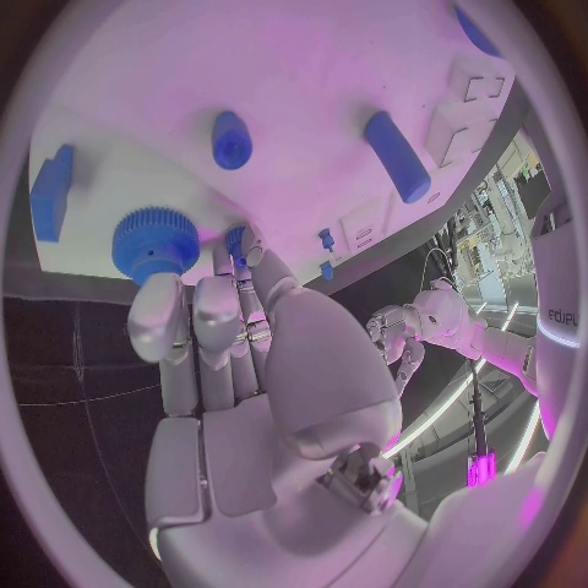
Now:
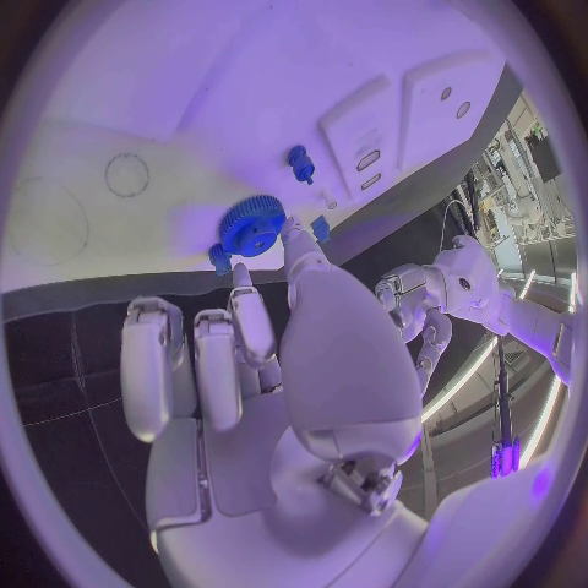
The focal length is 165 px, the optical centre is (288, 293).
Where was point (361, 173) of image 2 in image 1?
[359, 240]
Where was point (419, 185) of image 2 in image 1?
[401, 238]
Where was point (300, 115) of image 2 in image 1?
[332, 216]
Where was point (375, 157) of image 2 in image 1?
[368, 232]
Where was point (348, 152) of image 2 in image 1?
[353, 231]
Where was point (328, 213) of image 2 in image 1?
[333, 260]
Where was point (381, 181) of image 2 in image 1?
[371, 241]
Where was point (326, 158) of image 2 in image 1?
[339, 233]
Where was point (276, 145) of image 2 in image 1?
[316, 228]
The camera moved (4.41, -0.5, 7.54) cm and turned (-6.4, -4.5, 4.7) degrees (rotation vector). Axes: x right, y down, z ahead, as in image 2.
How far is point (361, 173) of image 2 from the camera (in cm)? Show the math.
Match in image 1: (359, 240)
Lens distortion: too large to triangulate
Depth by eye ≈ 13.1 cm
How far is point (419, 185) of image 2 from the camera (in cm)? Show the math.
Match in image 1: (401, 238)
Lens distortion: too large to triangulate
Depth by eye ≈ 22.3 cm
